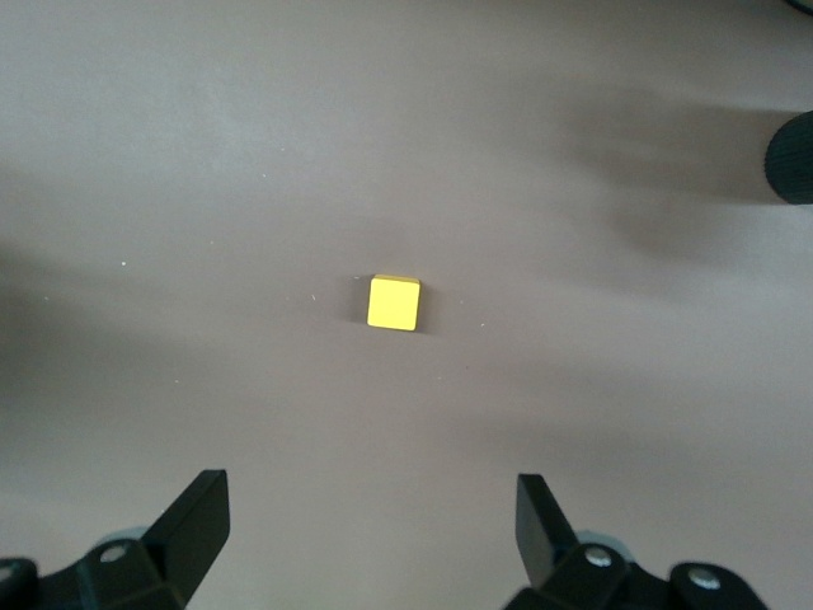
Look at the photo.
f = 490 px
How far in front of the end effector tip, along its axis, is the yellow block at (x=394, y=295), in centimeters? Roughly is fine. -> 34 centimeters
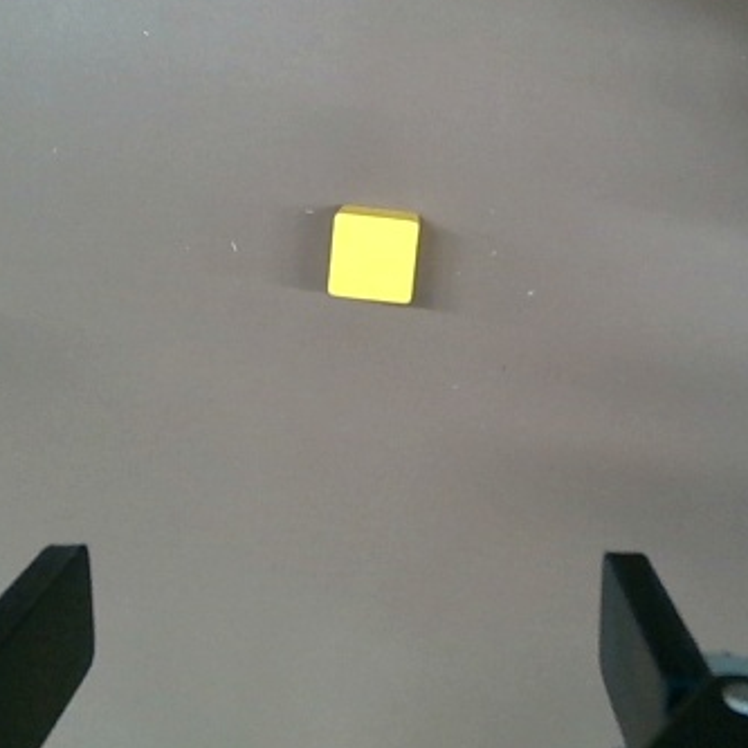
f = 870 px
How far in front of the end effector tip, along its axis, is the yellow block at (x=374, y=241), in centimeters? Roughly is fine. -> 34 centimeters
